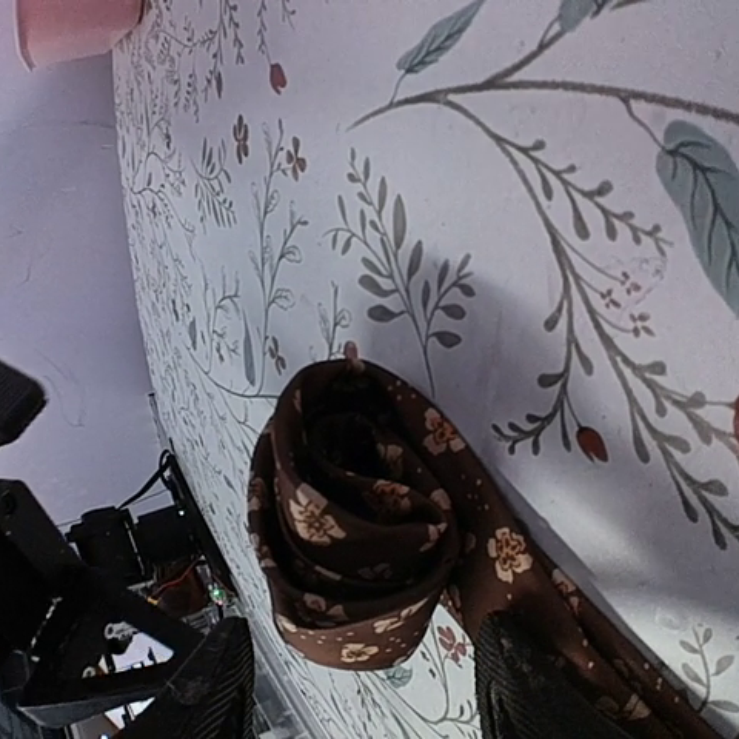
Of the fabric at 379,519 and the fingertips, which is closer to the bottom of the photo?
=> the fingertips
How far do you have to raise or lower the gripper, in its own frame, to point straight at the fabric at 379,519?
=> 2.0 cm up
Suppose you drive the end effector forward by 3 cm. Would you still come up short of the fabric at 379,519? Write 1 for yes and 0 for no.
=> 0
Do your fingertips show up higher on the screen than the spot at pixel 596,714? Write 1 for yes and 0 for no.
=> 1
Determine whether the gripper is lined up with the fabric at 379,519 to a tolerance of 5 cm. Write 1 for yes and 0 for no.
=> 1
